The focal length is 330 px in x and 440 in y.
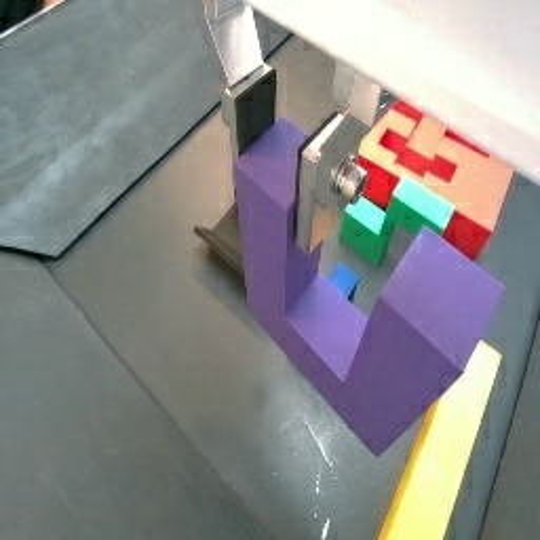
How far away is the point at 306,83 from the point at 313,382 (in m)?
0.54

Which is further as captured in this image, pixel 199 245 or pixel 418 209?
pixel 199 245

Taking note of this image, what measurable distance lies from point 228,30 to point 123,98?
467 millimetres

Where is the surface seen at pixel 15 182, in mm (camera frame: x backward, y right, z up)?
(-435, -331, 87)

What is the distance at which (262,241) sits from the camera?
0.15 metres

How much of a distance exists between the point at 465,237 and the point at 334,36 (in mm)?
428

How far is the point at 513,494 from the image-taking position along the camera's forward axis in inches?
12.08

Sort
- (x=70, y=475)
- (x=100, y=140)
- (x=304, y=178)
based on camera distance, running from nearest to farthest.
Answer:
(x=304, y=178), (x=70, y=475), (x=100, y=140)

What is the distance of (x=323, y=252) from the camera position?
0.46 metres

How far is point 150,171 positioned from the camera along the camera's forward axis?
53.4 centimetres

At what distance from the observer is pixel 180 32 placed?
563 millimetres

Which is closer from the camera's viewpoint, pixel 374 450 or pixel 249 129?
pixel 249 129

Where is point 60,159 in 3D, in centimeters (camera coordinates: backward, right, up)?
(-46.4, -29.0, 11.8)

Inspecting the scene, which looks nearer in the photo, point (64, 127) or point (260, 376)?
point (260, 376)

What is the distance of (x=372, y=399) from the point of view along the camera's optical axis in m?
0.15

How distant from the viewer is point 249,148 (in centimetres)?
13.9

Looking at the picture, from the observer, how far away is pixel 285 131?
0.465 feet

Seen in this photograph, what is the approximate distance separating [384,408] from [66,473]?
10.06 inches

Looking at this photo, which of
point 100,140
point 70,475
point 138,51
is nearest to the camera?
point 70,475

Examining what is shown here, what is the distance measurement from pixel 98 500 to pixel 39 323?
0.605 feet

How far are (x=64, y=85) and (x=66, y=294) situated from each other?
227 millimetres

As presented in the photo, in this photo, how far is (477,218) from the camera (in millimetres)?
404

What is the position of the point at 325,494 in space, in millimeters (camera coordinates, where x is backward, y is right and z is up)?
(-329, 62, -170)
